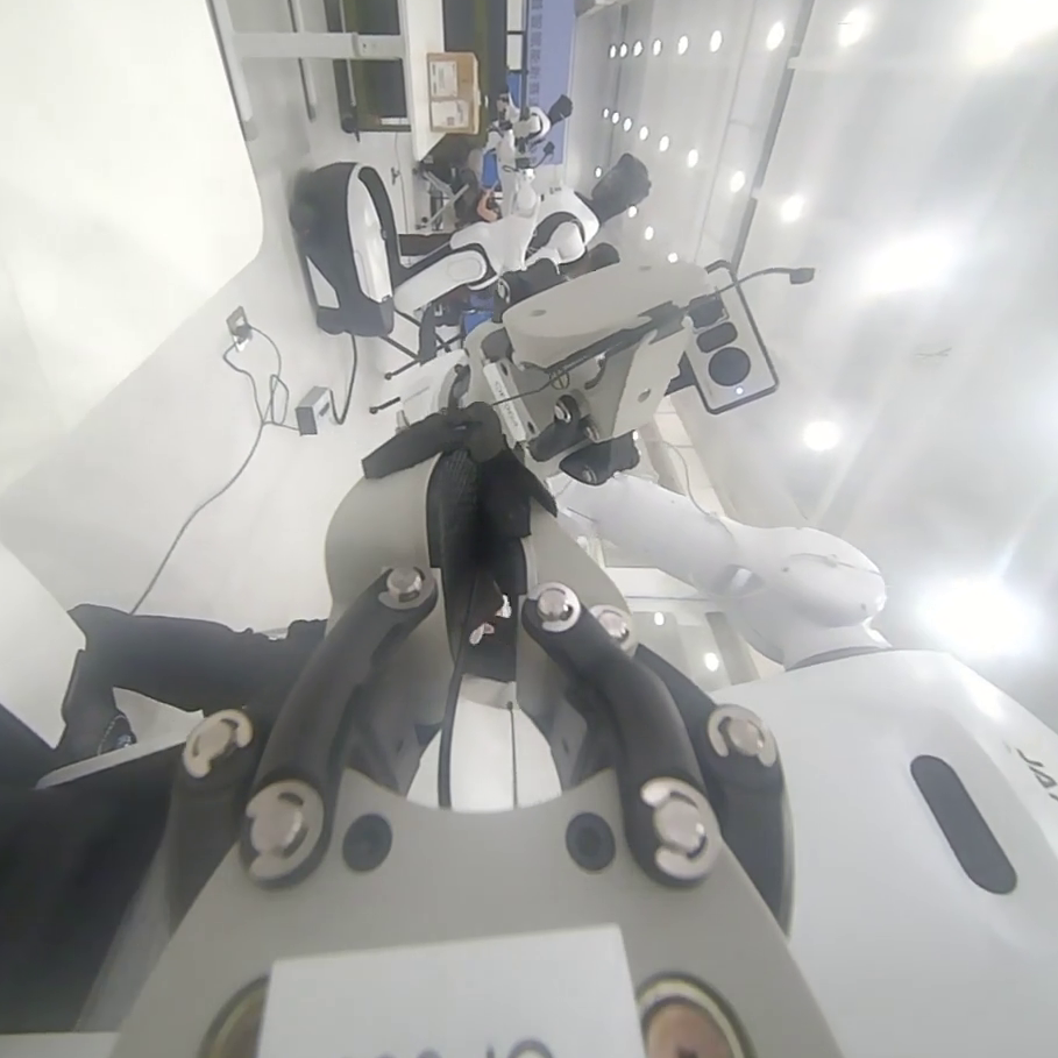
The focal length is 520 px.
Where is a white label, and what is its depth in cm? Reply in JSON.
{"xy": [539, 1012], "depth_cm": 4.8}
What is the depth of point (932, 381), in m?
3.649
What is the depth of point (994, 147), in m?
3.188
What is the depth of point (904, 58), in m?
3.625
